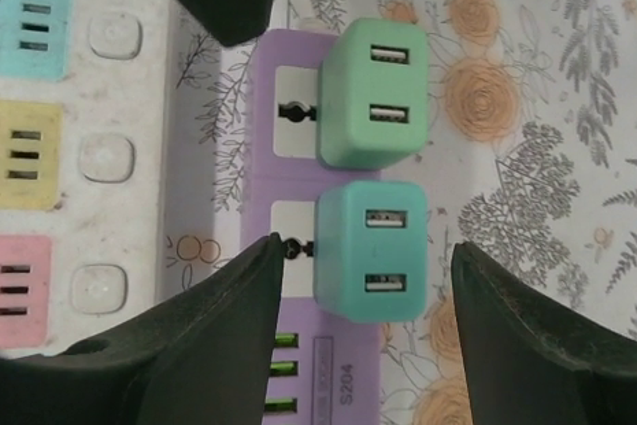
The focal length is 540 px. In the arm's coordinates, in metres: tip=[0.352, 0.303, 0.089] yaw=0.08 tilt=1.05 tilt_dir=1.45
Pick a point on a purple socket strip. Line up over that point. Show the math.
Purple socket strip: at (334, 387)
Going straight down, the gripper lands at: (364, 252)
Offset right in the image ≈ 0.005 m (measured in the arm's xy plane; from this camera angle, the point appears left of the landing spot)
Offset up in the image ≈ -0.047 m
Image right, in the arm's axes = (cos(yaw), sin(yaw)) = (cos(0.08), sin(0.08)) = (0.997, 0.080)
Image up, in the arm's axes = (-sin(yaw), cos(yaw)) = (-0.080, 0.997)
Move = offset right × image right + offset up × image up = 0.005 × (0.997, 0.080) + (-0.047) × (-0.080, 0.997) = (0.009, -0.046) m
Goal = tip + move = (0.352, 0.303) + (0.009, -0.046) = (0.361, 0.257) m
Distance to move = √(0.009² + (-0.046)²) = 0.047 m
Lined up to begin with (within 0.02 m)? 0.047 ≥ 0.02, so no
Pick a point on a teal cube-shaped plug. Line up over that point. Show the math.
Teal cube-shaped plug: at (371, 222)
Going straight down, the gripper lands at: (364, 252)
Offset right in the image ≈ 0.002 m
Offset up in the image ≈ 0.008 m
Image right, in the arm's axes = (cos(yaw), sin(yaw)) = (cos(0.08), sin(0.08)) = (0.997, 0.080)
Image up, in the arm's axes = (-sin(yaw), cos(yaw)) = (-0.080, 0.997)
Move = offset right × image right + offset up × image up = 0.002 × (0.997, 0.080) + 0.008 × (-0.080, 0.997) = (0.001, 0.008) m
Goal = tip + move = (0.352, 0.303) + (0.001, 0.008) = (0.353, 0.311) m
Distance to move = √(0.001² + 0.008²) = 0.008 m
Lined up to begin with (within 0.02 m)? 0.008 < 0.02, so yes
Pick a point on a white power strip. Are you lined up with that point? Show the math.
White power strip: at (93, 195)
Going straight down, the gripper lands at: (364, 252)
Offset right in the image ≈ -0.077 m
Offset up in the image ≈ 0.018 m
Image right, in the arm's axes = (cos(yaw), sin(yaw)) = (cos(0.08), sin(0.08)) = (0.997, 0.080)
Image up, in the arm's axes = (-sin(yaw), cos(yaw)) = (-0.080, 0.997)
Move = offset right × image right + offset up × image up = -0.077 × (0.997, 0.080) + 0.018 × (-0.080, 0.997) = (-0.078, 0.012) m
Goal = tip + move = (0.352, 0.303) + (-0.078, 0.012) = (0.274, 0.315) m
Distance to move = √((-0.078)² + 0.012²) = 0.079 m
Lined up (within 0.02 m)? 0.079 ≥ 0.02, so no
